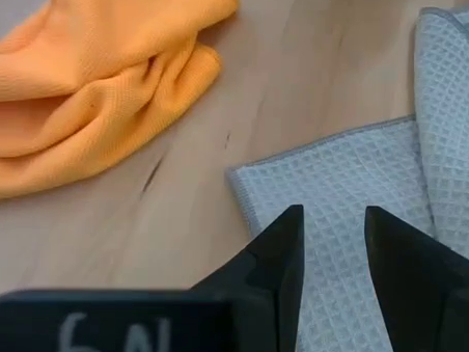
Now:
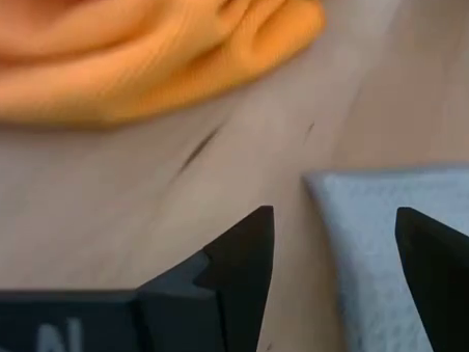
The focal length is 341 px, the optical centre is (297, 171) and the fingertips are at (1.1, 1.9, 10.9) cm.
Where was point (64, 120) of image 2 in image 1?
[63, 182]
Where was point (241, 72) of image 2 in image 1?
[168, 115]
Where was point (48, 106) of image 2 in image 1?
[50, 178]
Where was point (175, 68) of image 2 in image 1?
[121, 128]
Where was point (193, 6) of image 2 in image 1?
[119, 88]
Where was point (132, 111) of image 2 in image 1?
[104, 163]
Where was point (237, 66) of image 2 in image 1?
[164, 113]
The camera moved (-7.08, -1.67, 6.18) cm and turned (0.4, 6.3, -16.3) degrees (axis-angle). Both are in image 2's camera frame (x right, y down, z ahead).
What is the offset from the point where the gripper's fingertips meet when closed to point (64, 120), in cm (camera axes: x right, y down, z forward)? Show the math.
Match in image 1: (63, 182)
Lens distortion: small
Corrected for the turn = (63, 182) rotated by (-0.4, -6.3, 16.3) degrees = (10, 108)
Disparity in x = 10 - 64 = -54 px
Pixels from centre = 10 - 297 = -287 px
Depth = (focal length * move right - pixels from centre * move ahead) / disparity = (341 * (-7.08) - (-287) * 6.18) / (-54) = (-2414.28 - (-1773.66)) / (-54) = -640.62 / (-54) = 11.9 cm
Right of the camera = (x - centre x) * depth / focal length = (64 - 297) * 11.9 / 341 = -8.1 cm
Down from the camera = (y - centre y) * depth / focal length = (120 - 171) * 11.9 / 341 = -1.8 cm
From the fingertips = (right, down, depth) - fingertips = (-8.1, -1.8, 11.9) - (1.1, 1.9, 10.9) = (-9.2, -3.7, 1.0) cm
Is that point where the fingertips would close? no
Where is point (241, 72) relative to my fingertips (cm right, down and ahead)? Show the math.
Match in image 1: (168, 115)
Lens distortion: small
Corrected for the turn = (168, 115) rotated by (-0.4, -6.3, 16.3) degrees = (146, 74)
Disparity in x = 146 - 241 = -95 px
Pixels from centre = 146 - 297 = -151 px
Depth = (focal length * move right - pixels from centre * move ahead) / disparity = (341 * (-7.08) - (-151) * 6.18) / (-95) = (-2414.28 - (-933.18)) / (-95) = -1481.1 / (-95) = 15.6 cm
Right of the camera = (x - centre x) * depth / focal length = (241 - 297) * 15.6 / 341 = -2.6 cm
Down from the camera = (y - centre y) * depth / focal length = (72 - 171) * 15.6 / 341 = -4.5 cm
From the fingertips = (right, down, depth) - fingertips = (-2.6, -4.5, 15.6) - (1.1, 1.9, 10.9) = (-3.7, -6.4, 4.7) cm
Is that point where the fingertips would close? no
